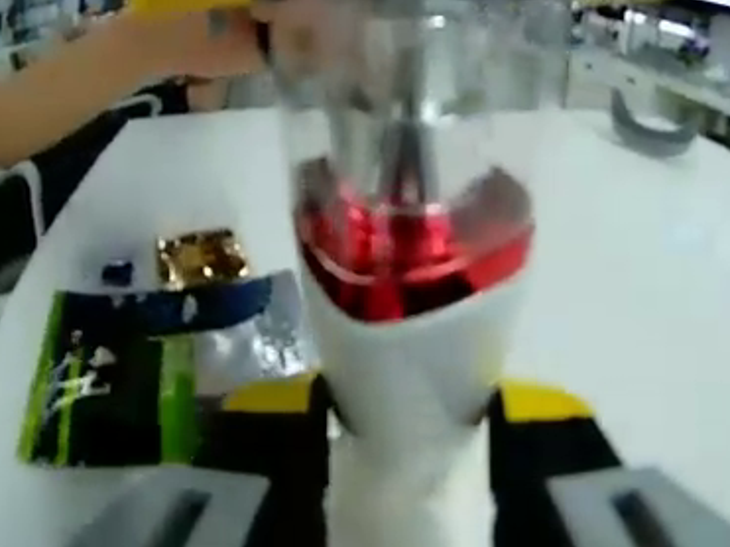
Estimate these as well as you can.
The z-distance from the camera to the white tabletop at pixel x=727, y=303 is 237 millimetres.
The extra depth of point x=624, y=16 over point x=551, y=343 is 3425 millimetres.
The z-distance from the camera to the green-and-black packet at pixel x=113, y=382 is 165 millimetres.
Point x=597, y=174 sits 437 millimetres from the camera.
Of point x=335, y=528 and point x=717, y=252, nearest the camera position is point x=335, y=528.
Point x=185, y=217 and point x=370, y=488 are 239 millimetres apart.
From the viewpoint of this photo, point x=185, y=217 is 298 millimetres away.
